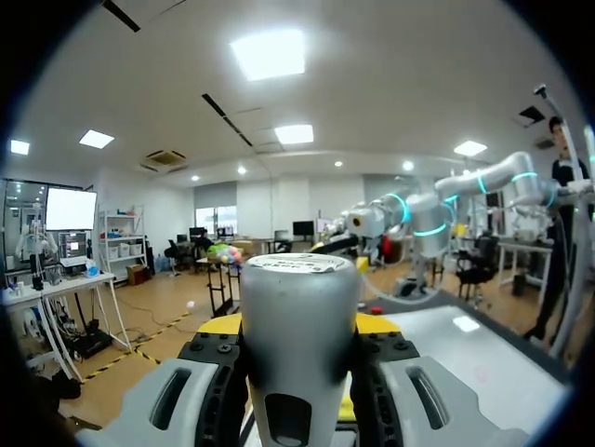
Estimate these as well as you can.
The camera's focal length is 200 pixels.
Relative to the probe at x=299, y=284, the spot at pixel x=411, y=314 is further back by 49.1 cm.
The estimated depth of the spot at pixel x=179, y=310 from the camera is 213.7 cm.
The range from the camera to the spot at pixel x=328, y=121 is 263.0 cm.
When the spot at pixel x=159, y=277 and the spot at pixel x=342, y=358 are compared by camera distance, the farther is the spot at pixel x=159, y=277.
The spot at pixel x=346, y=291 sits 7.0 cm from the camera.
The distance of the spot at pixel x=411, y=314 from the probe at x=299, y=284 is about 67.4 cm.
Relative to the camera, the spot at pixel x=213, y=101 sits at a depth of 182.2 cm.
